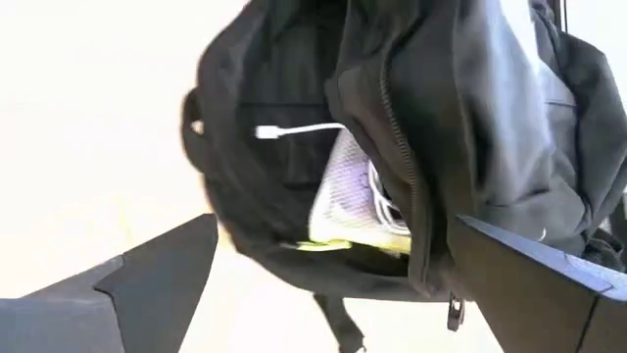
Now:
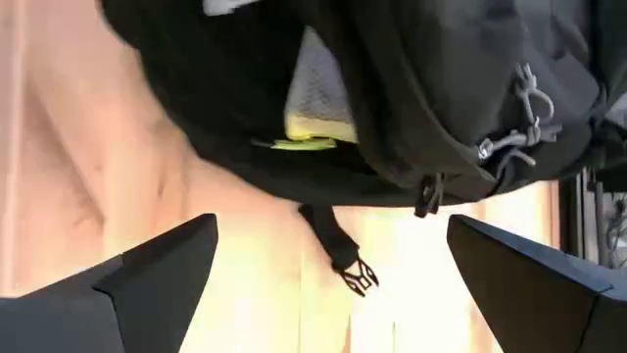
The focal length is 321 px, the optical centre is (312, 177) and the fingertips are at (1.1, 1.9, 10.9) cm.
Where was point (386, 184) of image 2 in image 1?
[392, 283]
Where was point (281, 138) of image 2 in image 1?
[305, 240]
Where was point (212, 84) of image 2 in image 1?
[254, 196]
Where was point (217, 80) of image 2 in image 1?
[259, 193]
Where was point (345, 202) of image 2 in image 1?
[355, 295]
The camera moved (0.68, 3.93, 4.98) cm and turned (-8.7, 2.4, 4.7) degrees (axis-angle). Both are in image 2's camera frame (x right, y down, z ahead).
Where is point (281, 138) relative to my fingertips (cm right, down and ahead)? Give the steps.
Same point in image 1: (305, 240)
Lens distortion: small
Corrected for the turn = (305, 240) rotated by (8.7, -2.4, -4.7) degrees = (295, 191)
Disparity in y = 191 - 138 = 53 px
Pixels from centre = 191 - 177 = 14 px
Depth = (focal length * move down - pixels from centre * move ahead) / disparity = (321 * 3.93 - 14 * 4.98) / 53 = (1261.53 - 69.72) / 53 = 1191.81 / 53 = 22.5 cm
Right of the camera = (x - centre x) * depth / focal length = (281 - 312) * 22.5 / 321 = -2.2 cm
Down from the camera = (y - centre y) * depth / focal length = (138 - 177) * 22.5 / 321 = -2.7 cm
Offset = (right, down, depth) - fingertips = (-2.2, -2.7, 22.5) - (1.1, 1.9, 10.9) = (-3.3, -4.6, 11.6) cm
Would the fingertips close on that exact spot? no
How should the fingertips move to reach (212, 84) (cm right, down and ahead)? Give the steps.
Same point in image 1: (254, 196)
Lens distortion: small
Corrected for the turn = (254, 196) rotated by (8.7, -2.4, -4.7) degrees = (240, 152)
Disparity in y = 152 - 84 = 68 px
Pixels from centre = 152 - 177 = -25 px
Depth = (focal length * move down - pixels from centre * move ahead) / disparity = (321 * 3.93 - (-25) * 4.98) / 68 = (1261.53 - (-124.5)) / 68 = 1386.03 / 68 = 20.4 cm
Right of the camera = (x - centre x) * depth / focal length = (212 - 312) * 20.4 / 321 = -6.4 cm
Down from the camera = (y - centre y) * depth / focal length = (84 - 177) * 20.4 / 321 = -5.9 cm
Offset = (right, down, depth) - fingertips = (-6.4, -5.9, 20.4) - (1.1, 1.9, 10.9) = (-7.5, -7.8, 9.5) cm
Would the fingertips close on that exact spot? no
